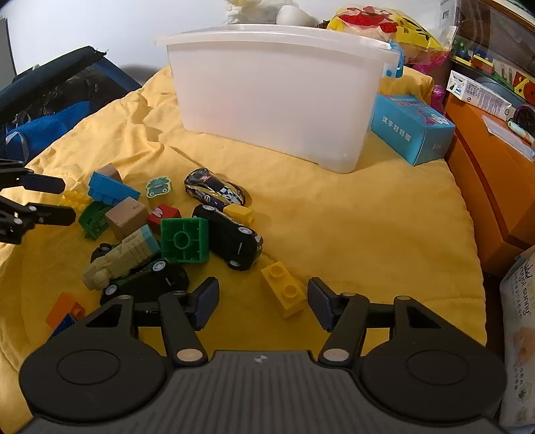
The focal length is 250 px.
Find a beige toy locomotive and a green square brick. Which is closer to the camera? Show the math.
Beige toy locomotive: at (122, 258), depth ≈ 14.5 cm
Green square brick: at (183, 239), depth ≈ 17.0 cm
Depths: 14.5 < 17.0
Closer: beige toy locomotive
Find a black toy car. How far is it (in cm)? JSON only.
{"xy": [234, 238], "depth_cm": 17.0}
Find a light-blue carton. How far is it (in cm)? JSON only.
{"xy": [412, 128], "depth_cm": 26.3}
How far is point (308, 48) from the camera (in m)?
0.170
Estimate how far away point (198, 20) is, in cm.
62.3
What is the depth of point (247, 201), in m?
0.224
